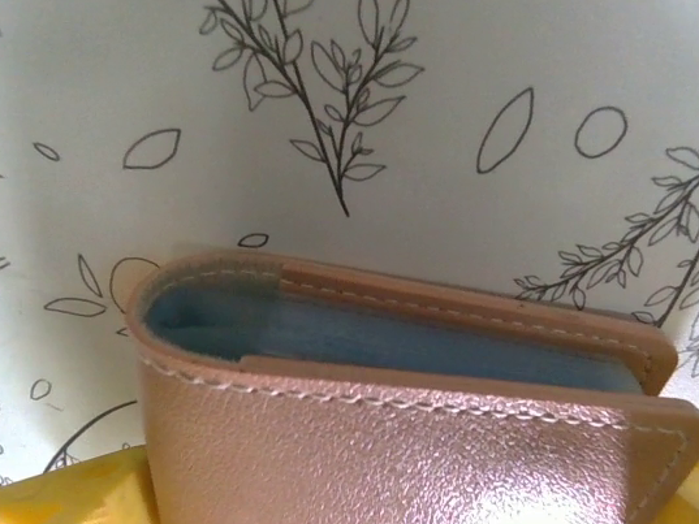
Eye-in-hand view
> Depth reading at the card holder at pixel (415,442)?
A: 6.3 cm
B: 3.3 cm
A: 6.3 cm
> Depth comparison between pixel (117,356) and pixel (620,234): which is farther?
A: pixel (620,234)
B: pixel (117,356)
B: pixel (117,356)
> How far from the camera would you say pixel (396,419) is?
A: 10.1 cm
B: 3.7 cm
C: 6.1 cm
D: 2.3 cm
C: 6.1 cm
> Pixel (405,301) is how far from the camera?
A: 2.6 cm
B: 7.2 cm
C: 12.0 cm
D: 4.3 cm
B: 7.2 cm
